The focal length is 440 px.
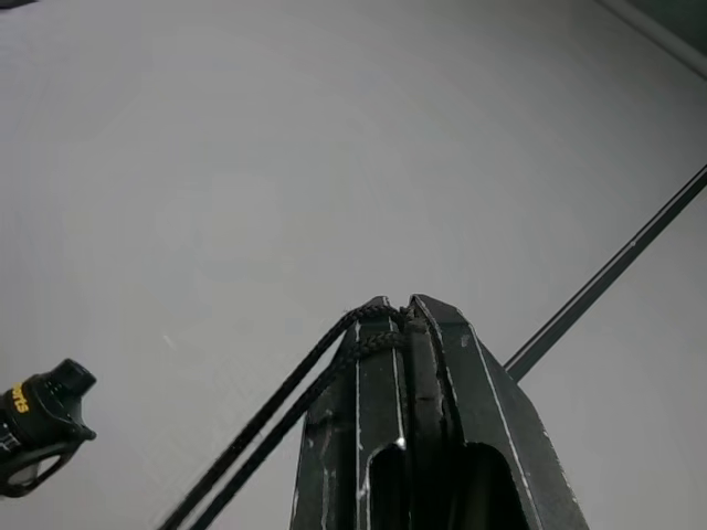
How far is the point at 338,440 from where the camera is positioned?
0.206 ft

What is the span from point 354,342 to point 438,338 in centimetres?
1.5

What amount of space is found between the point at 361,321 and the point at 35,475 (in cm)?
36.7

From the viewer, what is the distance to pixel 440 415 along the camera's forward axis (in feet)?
0.215

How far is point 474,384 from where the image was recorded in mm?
67

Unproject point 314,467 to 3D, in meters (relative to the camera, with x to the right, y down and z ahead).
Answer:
(-0.005, 0.029, 0.061)

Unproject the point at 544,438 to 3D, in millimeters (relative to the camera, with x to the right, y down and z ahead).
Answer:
(28, 25, 63)

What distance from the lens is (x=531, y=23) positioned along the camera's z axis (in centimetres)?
86.3

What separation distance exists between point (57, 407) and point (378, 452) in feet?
1.219

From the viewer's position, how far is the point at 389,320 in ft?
0.279

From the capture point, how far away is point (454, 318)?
0.082 metres

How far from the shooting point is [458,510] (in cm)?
6.0

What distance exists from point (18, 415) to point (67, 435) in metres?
0.041

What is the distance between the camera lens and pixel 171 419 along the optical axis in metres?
0.444
